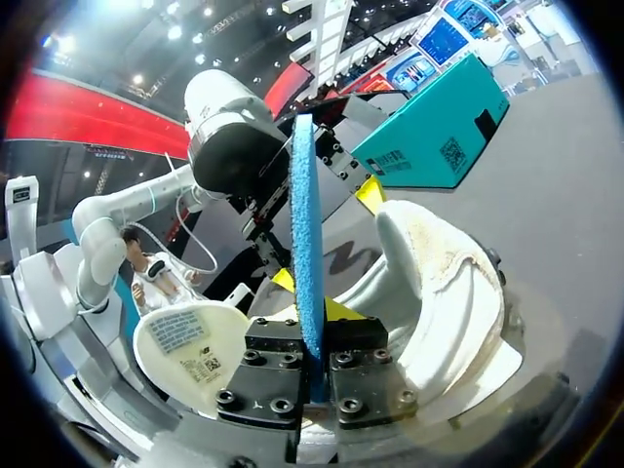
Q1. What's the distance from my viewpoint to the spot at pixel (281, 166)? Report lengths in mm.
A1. 184 millimeters.

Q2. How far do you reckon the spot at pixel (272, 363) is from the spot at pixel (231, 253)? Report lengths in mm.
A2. 2699 millimeters.

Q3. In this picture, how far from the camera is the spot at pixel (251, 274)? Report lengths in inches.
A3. 100.1 inches.

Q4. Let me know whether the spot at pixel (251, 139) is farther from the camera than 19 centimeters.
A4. No.

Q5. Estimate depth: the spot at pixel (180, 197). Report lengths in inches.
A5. 22.6 inches.

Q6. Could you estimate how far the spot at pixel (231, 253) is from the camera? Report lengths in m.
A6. 2.510 meters.

